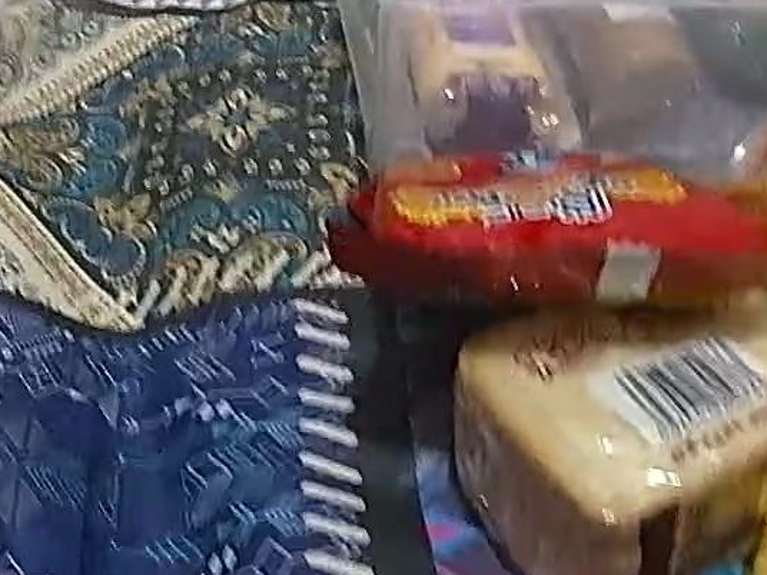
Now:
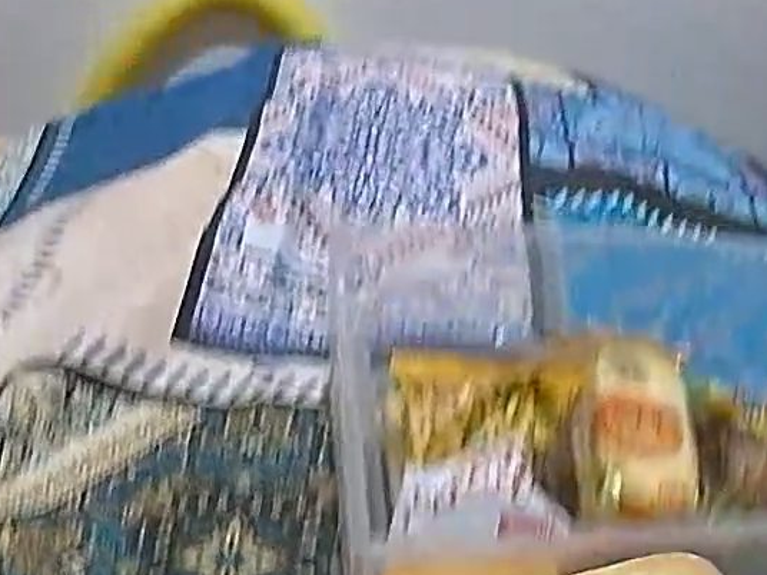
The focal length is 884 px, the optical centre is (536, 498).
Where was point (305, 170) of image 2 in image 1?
out of view
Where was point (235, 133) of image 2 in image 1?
out of view
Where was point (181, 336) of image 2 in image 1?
out of view
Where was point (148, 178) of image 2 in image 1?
out of view
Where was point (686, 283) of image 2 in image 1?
out of view
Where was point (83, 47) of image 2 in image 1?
out of view
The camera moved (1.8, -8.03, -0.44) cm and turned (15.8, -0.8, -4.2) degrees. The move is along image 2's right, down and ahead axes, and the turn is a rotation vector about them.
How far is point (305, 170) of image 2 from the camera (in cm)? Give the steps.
Match in image 1: out of view, so can't triangulate
Depth by eye ≈ 44.2 cm
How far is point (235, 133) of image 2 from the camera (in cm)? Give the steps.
Match in image 1: out of view, so can't triangulate
Depth by eye ≈ 47.8 cm
